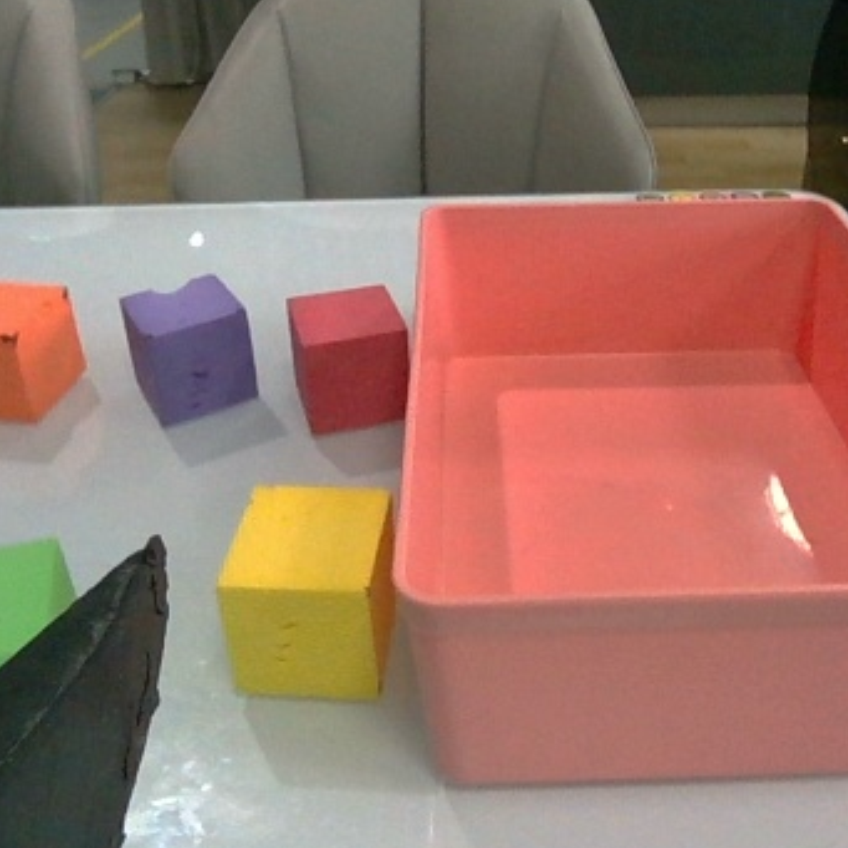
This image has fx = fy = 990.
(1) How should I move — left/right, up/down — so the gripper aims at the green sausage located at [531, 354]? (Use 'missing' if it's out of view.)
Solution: missing
